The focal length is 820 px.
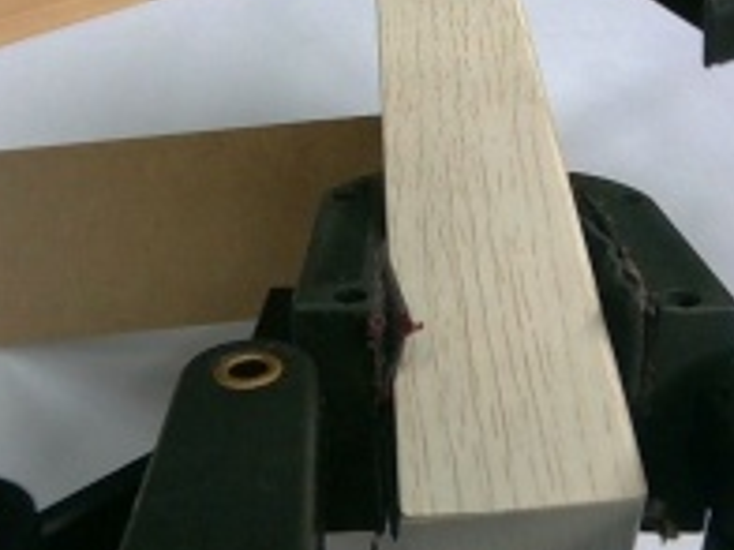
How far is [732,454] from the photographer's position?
70mm

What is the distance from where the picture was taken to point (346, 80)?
1.294 ft

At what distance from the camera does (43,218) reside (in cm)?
25.8

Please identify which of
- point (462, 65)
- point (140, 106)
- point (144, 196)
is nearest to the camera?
point (462, 65)

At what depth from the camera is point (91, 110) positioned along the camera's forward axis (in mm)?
339

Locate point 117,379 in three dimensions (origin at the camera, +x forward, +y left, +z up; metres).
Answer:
(0.268, 0.080, -0.033)

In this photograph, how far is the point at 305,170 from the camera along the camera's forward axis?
24.5 centimetres

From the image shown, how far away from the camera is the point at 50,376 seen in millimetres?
263

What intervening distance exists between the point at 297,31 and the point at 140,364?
0.210 meters

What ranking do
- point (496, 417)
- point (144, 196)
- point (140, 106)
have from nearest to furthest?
point (496, 417) < point (144, 196) < point (140, 106)

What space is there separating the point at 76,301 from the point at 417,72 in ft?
0.627

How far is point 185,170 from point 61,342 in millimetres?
72

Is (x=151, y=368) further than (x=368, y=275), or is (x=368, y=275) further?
(x=151, y=368)

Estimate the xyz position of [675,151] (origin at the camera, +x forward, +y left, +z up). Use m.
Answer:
(0.426, -0.166, 0.067)

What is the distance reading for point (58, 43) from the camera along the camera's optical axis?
14.18 inches

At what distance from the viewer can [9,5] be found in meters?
0.396

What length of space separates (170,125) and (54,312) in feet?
0.374

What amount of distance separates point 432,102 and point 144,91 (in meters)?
0.287

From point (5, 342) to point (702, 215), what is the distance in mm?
315

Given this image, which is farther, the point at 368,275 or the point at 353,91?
the point at 353,91

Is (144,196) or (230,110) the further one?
(230,110)

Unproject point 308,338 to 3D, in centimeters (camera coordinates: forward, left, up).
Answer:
(7.9, 0.5, -0.6)

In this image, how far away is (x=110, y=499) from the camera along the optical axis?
0.072 m
